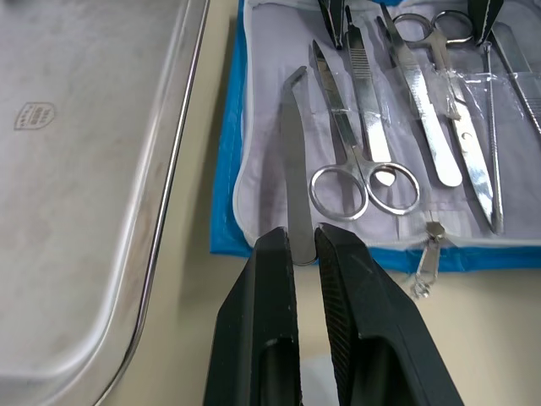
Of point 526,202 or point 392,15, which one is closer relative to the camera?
point 526,202

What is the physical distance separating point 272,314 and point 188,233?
9.1cm

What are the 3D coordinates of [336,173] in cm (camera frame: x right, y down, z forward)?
(2.8, -1.3, 14.5)

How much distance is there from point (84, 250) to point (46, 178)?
0.050m

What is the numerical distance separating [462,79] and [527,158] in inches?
1.97

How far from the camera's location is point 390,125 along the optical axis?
153 mm

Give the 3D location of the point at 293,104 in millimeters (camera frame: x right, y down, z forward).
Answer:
(10, -46, 155)

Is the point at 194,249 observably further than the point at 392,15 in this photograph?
No

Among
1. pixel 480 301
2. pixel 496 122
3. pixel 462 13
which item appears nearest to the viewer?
pixel 480 301

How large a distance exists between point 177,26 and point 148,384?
192 millimetres

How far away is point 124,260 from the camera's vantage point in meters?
0.142

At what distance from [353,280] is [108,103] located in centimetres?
17.2

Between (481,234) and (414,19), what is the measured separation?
0.127 meters

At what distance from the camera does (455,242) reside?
13.0cm

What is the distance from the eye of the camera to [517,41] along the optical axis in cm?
17.4

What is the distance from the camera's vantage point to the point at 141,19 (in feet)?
0.687

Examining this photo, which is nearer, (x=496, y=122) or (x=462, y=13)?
(x=496, y=122)

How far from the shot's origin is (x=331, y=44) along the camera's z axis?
0.581 feet

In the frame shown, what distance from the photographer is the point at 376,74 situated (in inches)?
6.56

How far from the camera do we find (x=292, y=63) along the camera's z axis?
0.569 feet

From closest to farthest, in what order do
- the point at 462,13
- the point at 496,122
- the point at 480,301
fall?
the point at 480,301
the point at 496,122
the point at 462,13

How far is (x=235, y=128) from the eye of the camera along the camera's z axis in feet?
0.506

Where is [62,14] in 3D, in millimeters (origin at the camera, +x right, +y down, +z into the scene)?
(-142, -128, 223)
